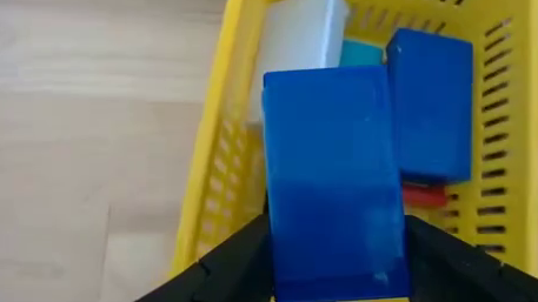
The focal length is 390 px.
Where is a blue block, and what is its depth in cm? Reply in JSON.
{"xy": [332, 169], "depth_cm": 9.9}
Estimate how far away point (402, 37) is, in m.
0.164
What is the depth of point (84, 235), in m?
0.165
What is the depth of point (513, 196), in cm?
14.0
